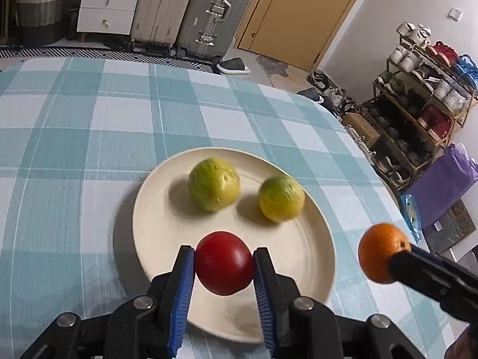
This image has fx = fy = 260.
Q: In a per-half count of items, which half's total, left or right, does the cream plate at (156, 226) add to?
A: left
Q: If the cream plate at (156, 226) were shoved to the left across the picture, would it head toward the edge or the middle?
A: the edge
